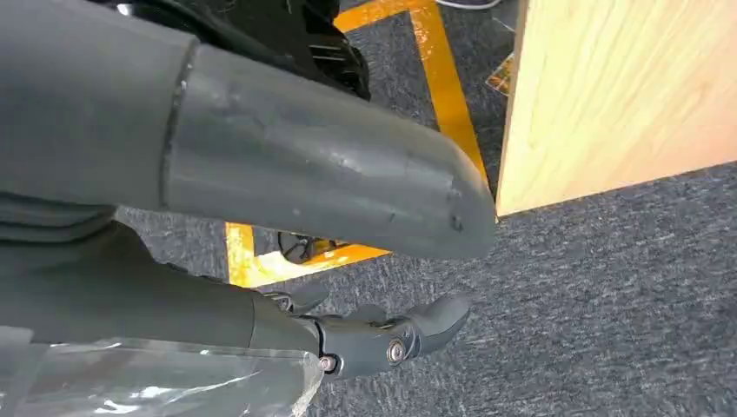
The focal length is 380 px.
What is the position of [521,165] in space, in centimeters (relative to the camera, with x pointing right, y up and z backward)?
(18.9, 5.7, -46.7)

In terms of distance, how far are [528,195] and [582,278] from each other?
0.543ft

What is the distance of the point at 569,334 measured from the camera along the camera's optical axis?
22.95 inches

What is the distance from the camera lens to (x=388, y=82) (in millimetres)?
808

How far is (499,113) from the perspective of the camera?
2.380ft

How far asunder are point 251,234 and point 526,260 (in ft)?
1.77

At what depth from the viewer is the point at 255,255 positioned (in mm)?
778

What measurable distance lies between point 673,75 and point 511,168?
0.18 m

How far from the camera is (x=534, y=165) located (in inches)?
18.67

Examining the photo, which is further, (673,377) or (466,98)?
(466,98)

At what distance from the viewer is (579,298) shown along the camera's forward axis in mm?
594

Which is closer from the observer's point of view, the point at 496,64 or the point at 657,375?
the point at 657,375

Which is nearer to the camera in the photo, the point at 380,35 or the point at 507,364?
the point at 507,364

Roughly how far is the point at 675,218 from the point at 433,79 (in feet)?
1.62

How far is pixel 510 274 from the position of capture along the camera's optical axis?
632 mm

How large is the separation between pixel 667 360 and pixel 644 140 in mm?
331

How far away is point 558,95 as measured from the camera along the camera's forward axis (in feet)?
1.09

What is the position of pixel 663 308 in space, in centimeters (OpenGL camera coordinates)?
(44.4, -14.7, -56.1)

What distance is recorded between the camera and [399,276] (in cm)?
68.4

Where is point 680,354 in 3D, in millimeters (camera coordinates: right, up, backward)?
(451, -208, -539)

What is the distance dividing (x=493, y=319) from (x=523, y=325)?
0.155ft
